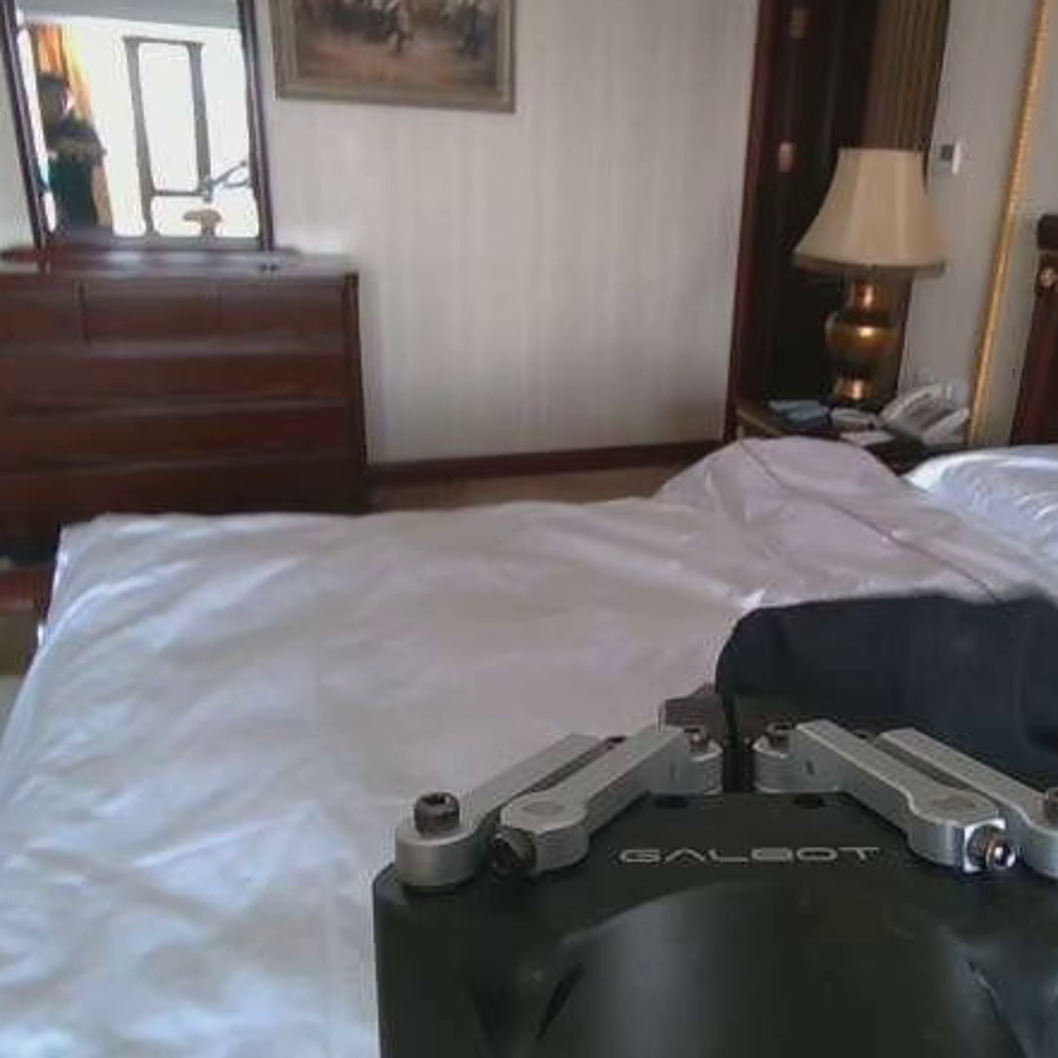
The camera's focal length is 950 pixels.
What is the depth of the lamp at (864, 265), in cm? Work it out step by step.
Real size ≈ 56.0 cm
Endpoints: (828, 345), (917, 154)
Size in the image = sqrt((917 - 828)^2 + (345 - 154)^2) = 211 px
Distance from the camera = focal length * real size / size in the image = 950 * 56.0 / 211 = 252.1 cm
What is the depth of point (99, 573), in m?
1.408
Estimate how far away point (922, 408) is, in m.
2.488
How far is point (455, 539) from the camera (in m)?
1.610
